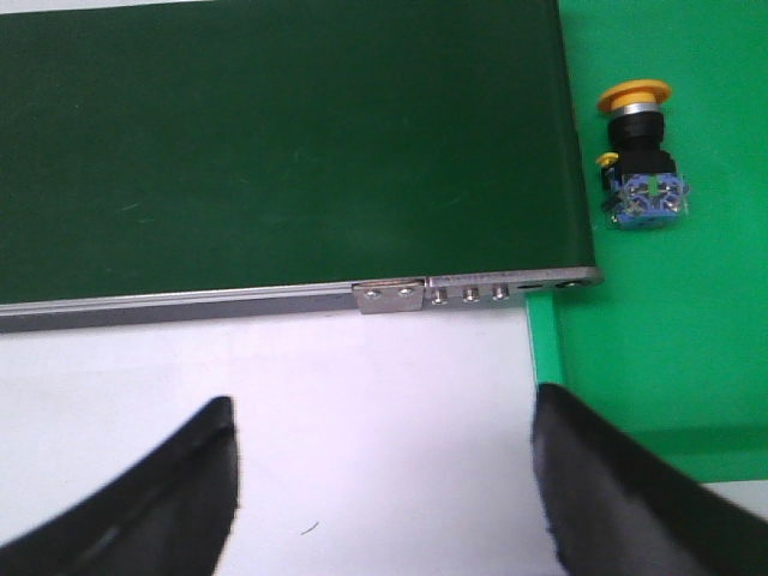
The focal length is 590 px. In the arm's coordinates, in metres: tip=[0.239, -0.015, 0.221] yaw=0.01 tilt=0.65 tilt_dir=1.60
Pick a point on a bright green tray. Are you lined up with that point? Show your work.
Bright green tray: pixel (663, 345)
Spot straight below the gripper: (399, 444)
Error right in the picture ≈ 0.144 m
Error up in the picture ≈ 0.050 m
Picture right, in the arm's axes = (cos(yaw), sin(yaw)) = (cos(0.01), sin(0.01)) = (1.000, 0.010)
Picture up, in the arm's axes = (-sin(yaw), cos(yaw)) = (-0.010, 1.000)
Move = error right × picture right + error up × picture up = 0.144 × (1.000, 0.010) + 0.050 × (-0.010, 1.000) = (0.143, 0.051) m
Target = tip + move = (0.239, -0.015) + (0.143, 0.051) = (0.382, 0.036) m
Distance to move = √(0.143² + 0.051²) = 0.152 m
Lined up (within 0.02 m)? 0.152 ≥ 0.02, so no
